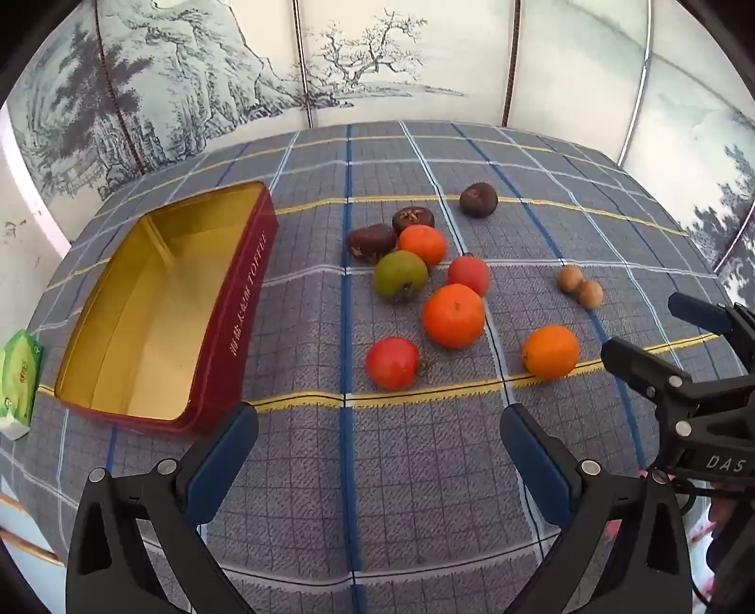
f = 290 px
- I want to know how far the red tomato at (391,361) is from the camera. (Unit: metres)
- ~0.161 m
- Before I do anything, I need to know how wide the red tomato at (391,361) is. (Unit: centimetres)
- ~3.3 cm
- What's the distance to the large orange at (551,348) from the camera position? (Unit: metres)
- ~0.149 m
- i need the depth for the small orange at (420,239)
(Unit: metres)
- ~0.214 m
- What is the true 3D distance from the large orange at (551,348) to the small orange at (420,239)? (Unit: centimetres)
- ~12.4 cm
